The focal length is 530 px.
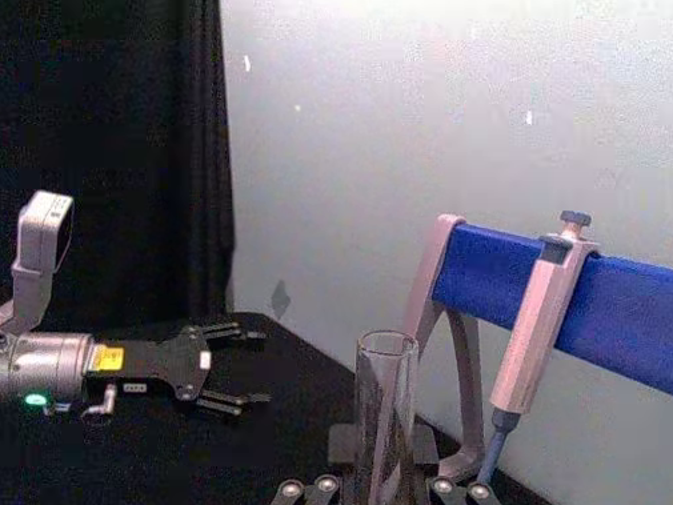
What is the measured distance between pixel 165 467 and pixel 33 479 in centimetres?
12.2

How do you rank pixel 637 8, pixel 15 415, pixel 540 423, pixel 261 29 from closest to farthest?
pixel 637 8 → pixel 540 423 → pixel 15 415 → pixel 261 29

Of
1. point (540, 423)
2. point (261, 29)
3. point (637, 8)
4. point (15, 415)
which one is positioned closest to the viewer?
point (637, 8)

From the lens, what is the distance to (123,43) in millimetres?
959

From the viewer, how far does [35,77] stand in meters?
0.897

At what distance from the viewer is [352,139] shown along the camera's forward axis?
2.375 feet

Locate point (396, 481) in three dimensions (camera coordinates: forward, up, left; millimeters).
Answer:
(137, -61, -16)

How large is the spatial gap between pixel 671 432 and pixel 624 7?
339 mm

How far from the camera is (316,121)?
0.796m

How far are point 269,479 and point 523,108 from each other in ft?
1.441

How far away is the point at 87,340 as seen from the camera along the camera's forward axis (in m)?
0.439

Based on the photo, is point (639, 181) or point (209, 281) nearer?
point (639, 181)

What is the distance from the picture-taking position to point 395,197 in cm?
66.3

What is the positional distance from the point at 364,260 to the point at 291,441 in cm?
26.4

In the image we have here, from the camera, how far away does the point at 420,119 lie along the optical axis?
0.611 m

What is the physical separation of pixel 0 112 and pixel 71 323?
37.8 cm

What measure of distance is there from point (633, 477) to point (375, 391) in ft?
1.348

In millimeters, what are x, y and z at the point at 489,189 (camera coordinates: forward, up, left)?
(535, 64, -157)

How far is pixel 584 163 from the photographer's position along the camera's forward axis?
44.7cm

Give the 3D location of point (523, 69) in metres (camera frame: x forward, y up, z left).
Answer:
(0.490, 0.171, -0.175)

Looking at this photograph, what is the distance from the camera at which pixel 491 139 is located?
52.8cm

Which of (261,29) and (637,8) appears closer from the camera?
(637,8)

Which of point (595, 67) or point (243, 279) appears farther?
point (243, 279)
